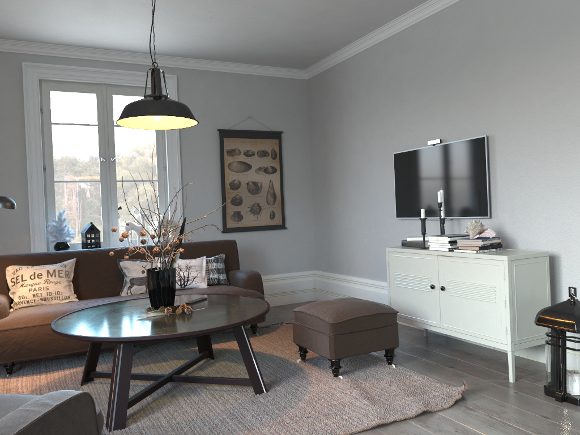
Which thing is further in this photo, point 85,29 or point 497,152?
point 85,29

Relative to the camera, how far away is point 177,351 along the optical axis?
3.95m

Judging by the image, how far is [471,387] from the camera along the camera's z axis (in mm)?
2952

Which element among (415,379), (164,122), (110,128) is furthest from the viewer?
(110,128)

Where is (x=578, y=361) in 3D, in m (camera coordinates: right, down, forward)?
(1.51, 0.77, 2.63)

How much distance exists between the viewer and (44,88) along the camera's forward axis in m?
4.77

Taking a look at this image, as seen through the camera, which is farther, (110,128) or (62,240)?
(110,128)

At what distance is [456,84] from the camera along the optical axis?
3.96 metres

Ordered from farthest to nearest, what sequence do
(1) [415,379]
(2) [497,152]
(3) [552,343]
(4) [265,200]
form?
1. (4) [265,200]
2. (2) [497,152]
3. (1) [415,379]
4. (3) [552,343]

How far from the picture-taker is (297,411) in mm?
2683

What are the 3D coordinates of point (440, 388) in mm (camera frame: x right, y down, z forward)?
(872, 1012, 2911)

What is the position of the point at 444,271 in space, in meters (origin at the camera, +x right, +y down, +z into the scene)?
(1.06, 0.39, 3.44)

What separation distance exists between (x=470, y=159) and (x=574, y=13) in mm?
1154

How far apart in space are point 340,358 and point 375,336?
11.2 inches

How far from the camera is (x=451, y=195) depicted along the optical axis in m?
4.00

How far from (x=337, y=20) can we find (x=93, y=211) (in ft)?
9.65

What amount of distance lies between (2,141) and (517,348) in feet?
14.8

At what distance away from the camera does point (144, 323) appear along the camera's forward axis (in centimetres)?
282

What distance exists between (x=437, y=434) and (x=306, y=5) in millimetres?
3266

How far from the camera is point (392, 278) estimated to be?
395 cm

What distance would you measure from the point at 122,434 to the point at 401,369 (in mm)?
1761

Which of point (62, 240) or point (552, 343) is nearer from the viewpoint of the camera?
point (552, 343)

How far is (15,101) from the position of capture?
15.2 ft
